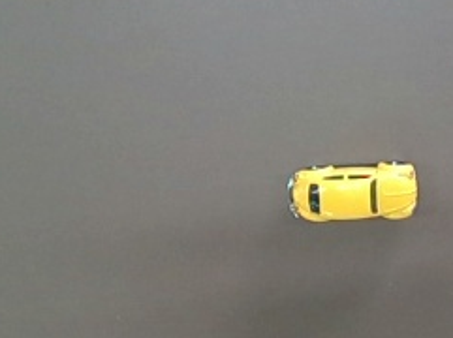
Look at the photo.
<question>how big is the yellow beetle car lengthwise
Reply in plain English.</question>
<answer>It's about 108 millimetres long.</answer>
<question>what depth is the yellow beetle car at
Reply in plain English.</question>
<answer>About 604 millimetres.</answer>
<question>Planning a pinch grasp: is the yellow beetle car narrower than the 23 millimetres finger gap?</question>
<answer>No.</answer>
